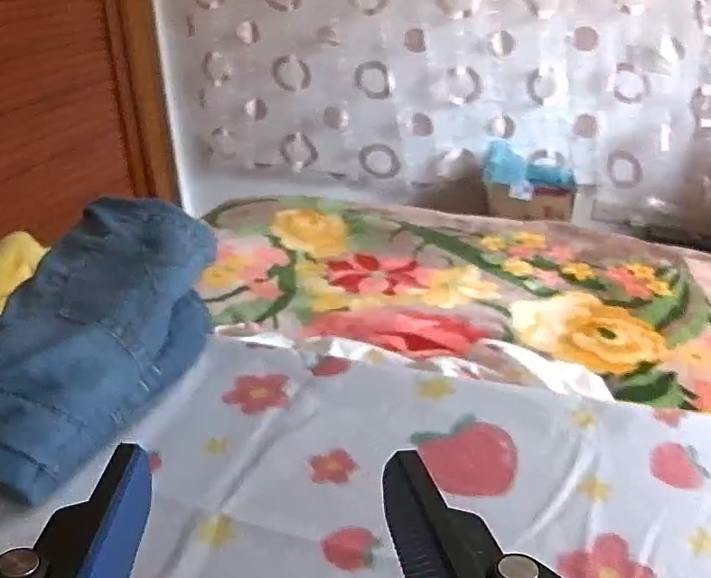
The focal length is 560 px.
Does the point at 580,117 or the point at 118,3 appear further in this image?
the point at 580,117

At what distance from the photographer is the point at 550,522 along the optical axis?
12.45 inches

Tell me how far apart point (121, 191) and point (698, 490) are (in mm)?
1264

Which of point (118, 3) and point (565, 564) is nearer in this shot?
point (565, 564)

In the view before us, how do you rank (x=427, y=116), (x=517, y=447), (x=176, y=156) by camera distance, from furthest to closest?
(x=176, y=156) → (x=427, y=116) → (x=517, y=447)

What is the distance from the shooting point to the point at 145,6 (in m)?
1.90

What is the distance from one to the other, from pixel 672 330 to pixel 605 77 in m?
1.12

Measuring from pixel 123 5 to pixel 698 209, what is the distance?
6.437 feet

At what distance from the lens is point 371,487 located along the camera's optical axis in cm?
34.9

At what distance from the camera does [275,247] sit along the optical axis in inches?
50.27

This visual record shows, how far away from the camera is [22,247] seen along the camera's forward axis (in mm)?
690

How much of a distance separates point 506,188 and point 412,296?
88.5 centimetres

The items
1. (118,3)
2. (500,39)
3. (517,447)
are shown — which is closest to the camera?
(517,447)

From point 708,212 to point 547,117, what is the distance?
28.10 inches

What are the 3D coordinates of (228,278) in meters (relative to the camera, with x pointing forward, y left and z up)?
(1.116, 0.260, 0.022)

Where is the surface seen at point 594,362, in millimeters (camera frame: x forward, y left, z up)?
(897, -420, -121)

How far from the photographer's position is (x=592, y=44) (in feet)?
5.46

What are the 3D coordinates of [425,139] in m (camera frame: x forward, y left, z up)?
(1.995, -0.267, 0.548)

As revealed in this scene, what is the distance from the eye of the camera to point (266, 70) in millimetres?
2007

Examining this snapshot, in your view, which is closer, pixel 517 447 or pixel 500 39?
pixel 517 447

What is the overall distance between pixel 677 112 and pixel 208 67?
1781 mm

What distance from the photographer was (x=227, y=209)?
55.76 inches

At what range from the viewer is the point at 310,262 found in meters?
1.24
